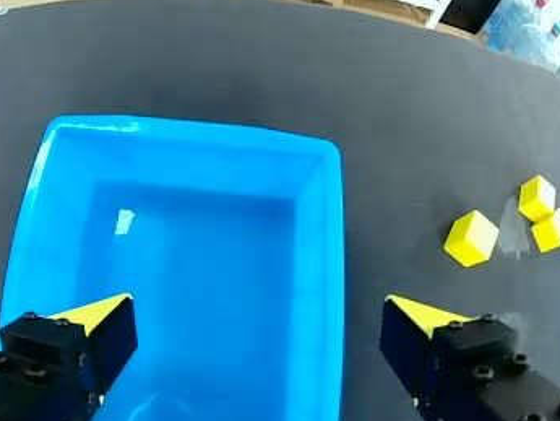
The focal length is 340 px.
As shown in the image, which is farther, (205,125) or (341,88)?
(341,88)

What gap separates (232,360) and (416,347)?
0.150m

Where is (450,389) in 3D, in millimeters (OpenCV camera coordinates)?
(42, 44, 68)

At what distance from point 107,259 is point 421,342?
202 millimetres

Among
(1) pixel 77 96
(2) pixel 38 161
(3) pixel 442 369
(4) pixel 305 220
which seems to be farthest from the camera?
(1) pixel 77 96

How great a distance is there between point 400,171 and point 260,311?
161 millimetres

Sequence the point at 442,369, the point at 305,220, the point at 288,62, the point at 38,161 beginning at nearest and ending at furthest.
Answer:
the point at 442,369 < the point at 38,161 < the point at 305,220 < the point at 288,62

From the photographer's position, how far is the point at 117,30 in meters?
0.275

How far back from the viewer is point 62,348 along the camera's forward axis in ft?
0.208

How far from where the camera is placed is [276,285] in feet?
0.750

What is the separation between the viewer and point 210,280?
22.2 centimetres

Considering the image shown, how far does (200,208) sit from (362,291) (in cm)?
13.0

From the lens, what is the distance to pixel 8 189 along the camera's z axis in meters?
0.212

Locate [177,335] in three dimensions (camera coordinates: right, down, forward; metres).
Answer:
(-0.065, 0.083, 0.206)

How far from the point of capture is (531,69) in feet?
1.279

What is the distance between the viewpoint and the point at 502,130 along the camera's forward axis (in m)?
0.323

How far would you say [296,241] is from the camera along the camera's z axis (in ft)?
0.772

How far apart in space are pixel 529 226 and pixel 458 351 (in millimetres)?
310

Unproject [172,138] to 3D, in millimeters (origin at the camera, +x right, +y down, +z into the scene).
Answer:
(-59, -39, 179)

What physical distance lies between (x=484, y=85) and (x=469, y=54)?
0.165 feet

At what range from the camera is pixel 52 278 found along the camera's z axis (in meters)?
0.173

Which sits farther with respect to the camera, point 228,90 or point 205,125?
point 228,90

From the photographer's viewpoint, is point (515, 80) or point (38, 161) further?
point (515, 80)
